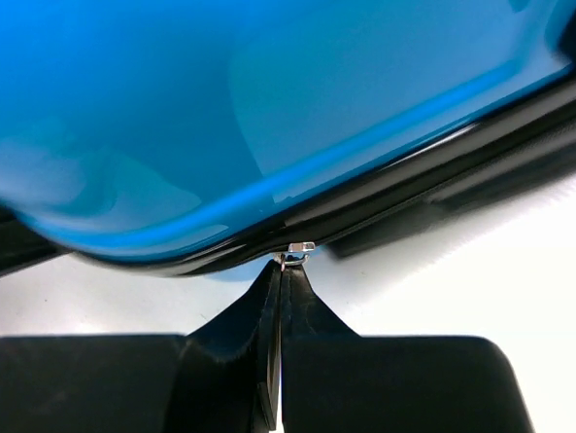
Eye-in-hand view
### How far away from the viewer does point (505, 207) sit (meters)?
0.227

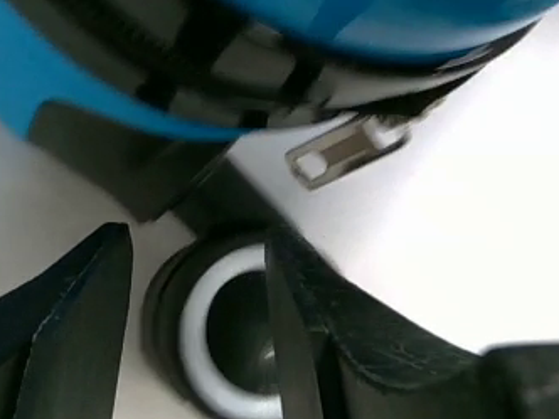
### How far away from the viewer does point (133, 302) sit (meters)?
0.205

